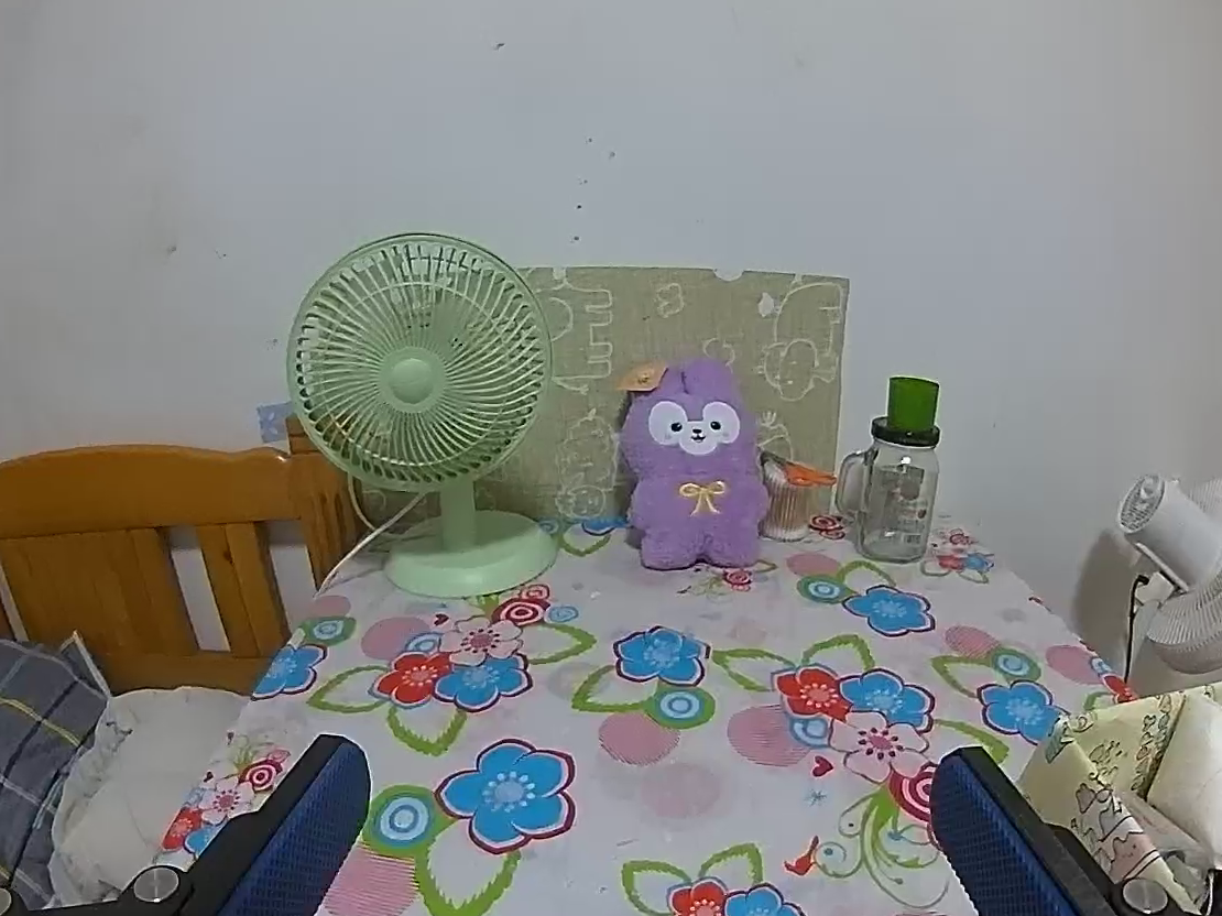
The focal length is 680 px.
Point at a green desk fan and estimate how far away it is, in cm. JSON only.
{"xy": [421, 357], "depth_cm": 47.2}
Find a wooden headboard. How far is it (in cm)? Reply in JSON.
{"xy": [73, 526], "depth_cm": 67.9}
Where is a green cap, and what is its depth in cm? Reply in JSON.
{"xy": [910, 396], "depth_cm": 61.6}
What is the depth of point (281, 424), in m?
0.701
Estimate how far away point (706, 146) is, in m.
0.624
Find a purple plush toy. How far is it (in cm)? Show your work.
Pixel: (684, 437)
Endpoints: (633, 472), (756, 458)
Size in the image = sqrt((756 - 633)**2 + (472 - 458)**2) = 124 px
Real size ~ 12.4 cm
Depth = focal length * real size / size in the image = 680 * 12.4 / 124 = 68.0 cm
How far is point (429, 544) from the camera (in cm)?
65.5
